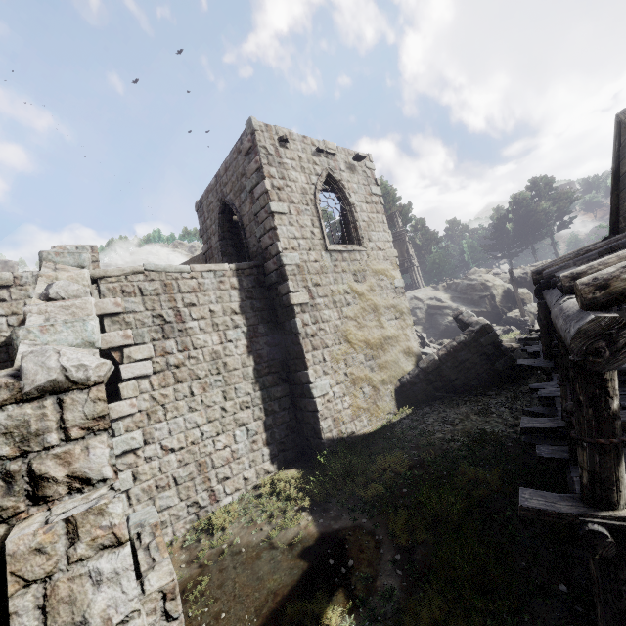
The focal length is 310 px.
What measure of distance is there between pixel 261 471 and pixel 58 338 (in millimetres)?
7092

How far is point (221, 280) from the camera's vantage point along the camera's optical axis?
9.84m

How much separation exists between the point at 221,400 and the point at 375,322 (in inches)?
241

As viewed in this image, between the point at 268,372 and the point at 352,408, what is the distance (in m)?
3.01

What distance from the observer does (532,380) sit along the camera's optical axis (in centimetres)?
1160

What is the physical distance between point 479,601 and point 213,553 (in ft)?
17.7

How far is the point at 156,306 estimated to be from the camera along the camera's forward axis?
335 inches

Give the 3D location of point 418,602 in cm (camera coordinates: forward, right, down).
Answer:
(499, 168, 461)

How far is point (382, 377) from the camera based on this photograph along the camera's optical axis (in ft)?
37.7

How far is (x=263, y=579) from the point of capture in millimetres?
6035

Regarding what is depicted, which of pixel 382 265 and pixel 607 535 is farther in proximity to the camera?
pixel 382 265

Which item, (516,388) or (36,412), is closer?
(36,412)

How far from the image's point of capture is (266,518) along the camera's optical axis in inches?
303

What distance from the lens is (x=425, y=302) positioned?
27.5 meters

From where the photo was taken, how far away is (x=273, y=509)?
7.89m

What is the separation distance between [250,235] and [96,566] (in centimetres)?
994

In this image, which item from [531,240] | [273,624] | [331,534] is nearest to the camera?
[273,624]

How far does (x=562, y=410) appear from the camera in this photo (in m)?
5.85

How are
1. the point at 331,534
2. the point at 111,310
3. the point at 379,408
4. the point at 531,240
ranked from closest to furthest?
the point at 331,534 < the point at 111,310 < the point at 379,408 < the point at 531,240

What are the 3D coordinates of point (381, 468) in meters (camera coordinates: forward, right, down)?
(8.41, 1.85, 4.16)

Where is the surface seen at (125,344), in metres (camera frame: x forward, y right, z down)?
(7.77, -4.65, 0.79)

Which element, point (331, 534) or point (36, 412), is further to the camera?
point (331, 534)

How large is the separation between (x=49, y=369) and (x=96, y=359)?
15.0 inches
